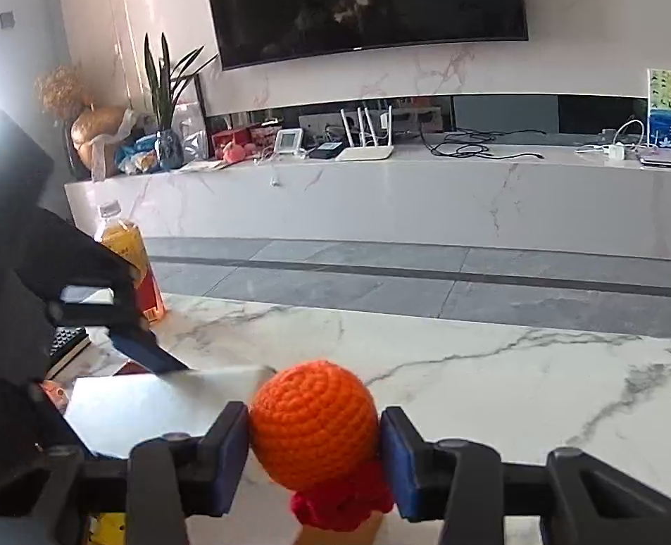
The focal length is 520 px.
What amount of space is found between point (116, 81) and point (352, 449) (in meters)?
2.688

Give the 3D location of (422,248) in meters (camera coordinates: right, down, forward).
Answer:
(0.301, -0.085, 1.810)

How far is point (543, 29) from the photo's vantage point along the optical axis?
1568 mm

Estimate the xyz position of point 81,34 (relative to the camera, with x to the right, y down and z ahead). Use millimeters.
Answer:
(-1307, -1256, 2322)

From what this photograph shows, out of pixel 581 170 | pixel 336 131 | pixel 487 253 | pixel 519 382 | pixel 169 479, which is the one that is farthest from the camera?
pixel 336 131

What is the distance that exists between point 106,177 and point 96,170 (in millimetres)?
80

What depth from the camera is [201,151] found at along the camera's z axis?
7.436 feet

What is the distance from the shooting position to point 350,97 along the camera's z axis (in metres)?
1.973

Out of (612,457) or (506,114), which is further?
(506,114)

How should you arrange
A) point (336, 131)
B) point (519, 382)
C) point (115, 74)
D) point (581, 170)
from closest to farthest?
point (519, 382), point (581, 170), point (336, 131), point (115, 74)

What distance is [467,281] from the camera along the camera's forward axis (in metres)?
1.562

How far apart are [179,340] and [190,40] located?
73.56 inches

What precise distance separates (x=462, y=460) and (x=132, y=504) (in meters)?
0.057

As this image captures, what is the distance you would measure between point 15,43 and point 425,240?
2.289 m

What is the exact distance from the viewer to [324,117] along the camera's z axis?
2047 mm

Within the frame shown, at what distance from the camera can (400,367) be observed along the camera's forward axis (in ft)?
1.808

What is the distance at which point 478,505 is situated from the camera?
0.072m

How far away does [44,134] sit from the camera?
241.7cm

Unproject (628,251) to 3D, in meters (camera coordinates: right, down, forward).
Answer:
(0.956, -0.077, 1.537)

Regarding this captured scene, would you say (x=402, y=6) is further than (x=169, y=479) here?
Yes

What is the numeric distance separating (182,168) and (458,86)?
1.191 meters

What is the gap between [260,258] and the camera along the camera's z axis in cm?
194.5

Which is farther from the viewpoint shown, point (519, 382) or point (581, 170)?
point (581, 170)
